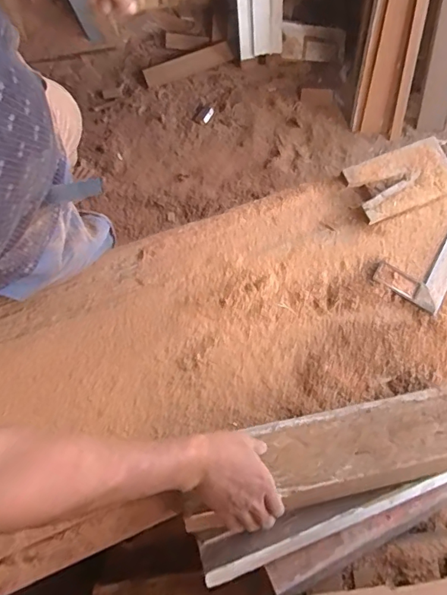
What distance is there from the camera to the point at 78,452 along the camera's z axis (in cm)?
47.1

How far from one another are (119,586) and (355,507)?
356 mm

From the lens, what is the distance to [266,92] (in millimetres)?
1583

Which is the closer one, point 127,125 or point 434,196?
point 434,196

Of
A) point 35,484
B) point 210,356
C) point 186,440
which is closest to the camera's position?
point 35,484

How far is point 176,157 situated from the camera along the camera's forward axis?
154.4cm

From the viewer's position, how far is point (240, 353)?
76.4cm

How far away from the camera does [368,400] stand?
73.7cm

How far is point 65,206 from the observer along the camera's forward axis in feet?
2.274

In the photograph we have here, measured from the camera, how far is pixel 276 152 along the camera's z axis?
1.540 m

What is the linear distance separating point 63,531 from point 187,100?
4.552ft

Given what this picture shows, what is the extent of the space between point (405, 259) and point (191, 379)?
42.8 centimetres

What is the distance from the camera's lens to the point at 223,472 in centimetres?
57.2

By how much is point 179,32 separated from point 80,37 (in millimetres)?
359

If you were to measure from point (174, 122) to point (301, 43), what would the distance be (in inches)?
22.67

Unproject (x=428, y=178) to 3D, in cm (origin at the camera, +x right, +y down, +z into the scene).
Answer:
(38.6, -22.4, 80.9)

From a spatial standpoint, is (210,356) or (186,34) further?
(186,34)

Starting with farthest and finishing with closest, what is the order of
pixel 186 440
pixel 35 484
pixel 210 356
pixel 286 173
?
pixel 286 173 → pixel 210 356 → pixel 186 440 → pixel 35 484

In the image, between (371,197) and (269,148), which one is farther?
(269,148)

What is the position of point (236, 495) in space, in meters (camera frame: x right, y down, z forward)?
(0.019, 0.230, 0.579)

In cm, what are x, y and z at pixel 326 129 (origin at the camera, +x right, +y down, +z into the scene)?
(36.4, -59.9, 153.2)

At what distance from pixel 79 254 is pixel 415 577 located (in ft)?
2.218

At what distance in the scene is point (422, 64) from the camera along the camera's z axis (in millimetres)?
1434
